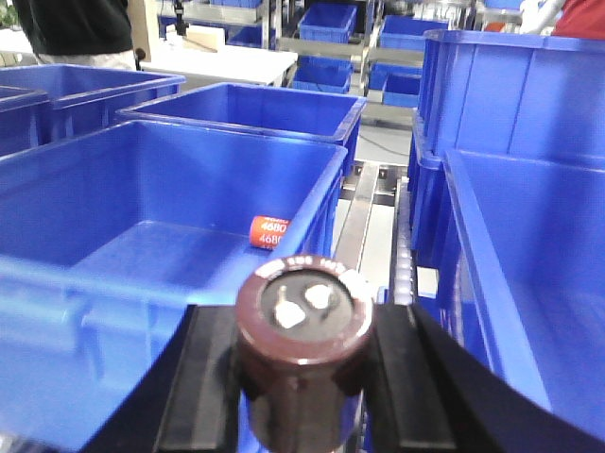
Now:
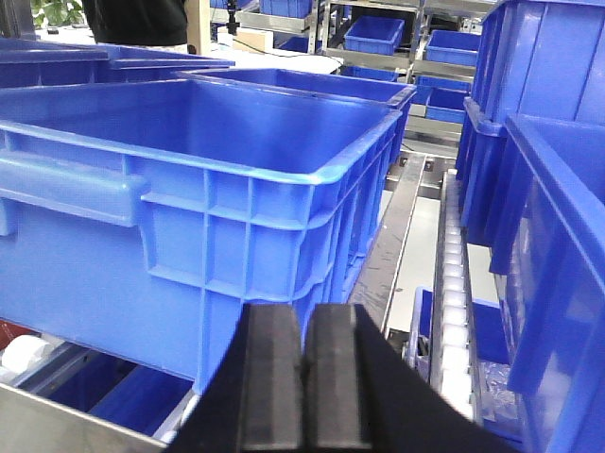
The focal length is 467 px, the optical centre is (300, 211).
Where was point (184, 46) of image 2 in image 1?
[131, 53]
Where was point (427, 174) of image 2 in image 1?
[381, 181]
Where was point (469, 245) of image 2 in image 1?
[419, 267]
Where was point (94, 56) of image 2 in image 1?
[33, 100]
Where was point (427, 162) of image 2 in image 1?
[381, 170]
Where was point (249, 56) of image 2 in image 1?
[200, 54]
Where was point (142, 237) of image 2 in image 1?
[87, 353]
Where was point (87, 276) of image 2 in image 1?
[37, 384]
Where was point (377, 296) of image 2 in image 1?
hidden
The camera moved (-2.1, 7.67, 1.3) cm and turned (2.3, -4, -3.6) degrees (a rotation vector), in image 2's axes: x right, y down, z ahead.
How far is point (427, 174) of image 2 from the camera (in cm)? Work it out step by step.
Match in image 1: (381, 181)
Lens distortion: small
With the camera's turn undone = (381, 181) rotated by (-2.3, 4, 3.6) degrees = (416, 206)
Disparity in y = 206 - 174 = 32 px
Pixels from centre = 206 - 211 = -5 px
Depth = (focal length · move down - pixels from centre · move ahead) / disparity = (467 · 7.67 - (-5) · 1.3) / 32 = (3581.89 - (-6.5)) / 32 = 3588.39 / 32 = 112.1 cm
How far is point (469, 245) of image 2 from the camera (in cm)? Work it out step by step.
Match in image 1: (419, 267)
Lens distortion: small
With the camera's turn undone = (419, 267) rotated by (-2.3, 4, 3.6) degrees = (451, 296)
Disparity in y = 296 - 245 = 51 px
Pixels from centre = 296 - 211 = 85 px
Depth = (focal length · move down - pixels from centre · move ahead) / disparity = (467 · 7.67 - 85 · 1.3) / 51 = (3581.89 - 110.5) / 51 = 3471.39 / 51 = 68.1 cm
